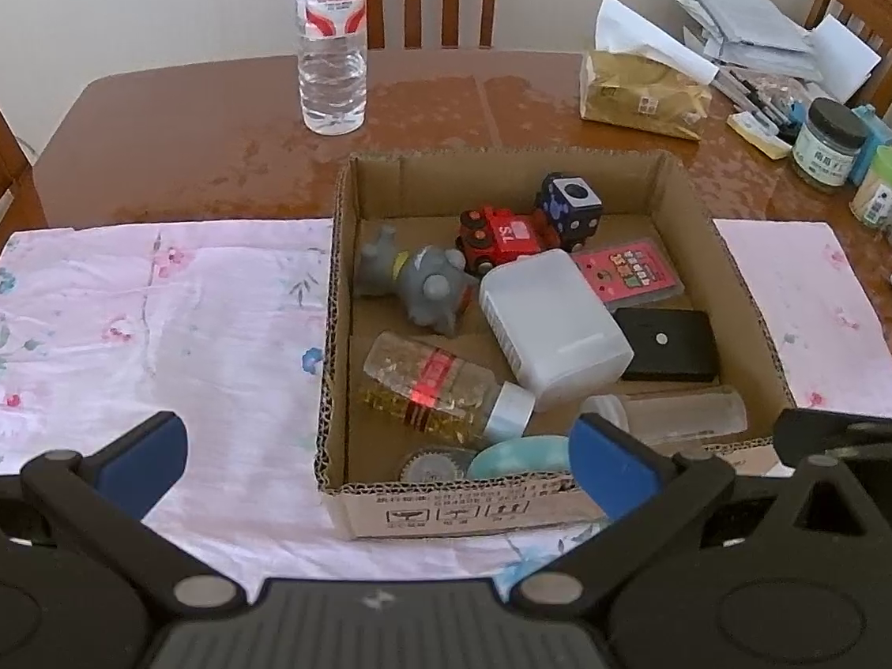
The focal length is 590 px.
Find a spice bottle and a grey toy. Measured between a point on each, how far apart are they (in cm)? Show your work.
Spice bottle: at (448, 398), depth ≈ 29.5 cm
Grey toy: at (430, 280), depth ≈ 35.3 cm
Gap across the image ≈ 6.0 cm
Depth gap = 35.3 - 29.5 = 5.8 cm
Straight-line distance = √(gap across the image² + depth gap²) = √(6.0² + 5.8²) = 8.3 cm
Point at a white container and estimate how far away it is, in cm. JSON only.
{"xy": [558, 334], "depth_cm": 31.3}
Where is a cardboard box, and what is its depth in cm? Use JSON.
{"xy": [645, 191], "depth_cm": 43.2}
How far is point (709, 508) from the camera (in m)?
0.07
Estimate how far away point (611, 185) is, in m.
0.43
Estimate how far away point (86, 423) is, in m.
0.34
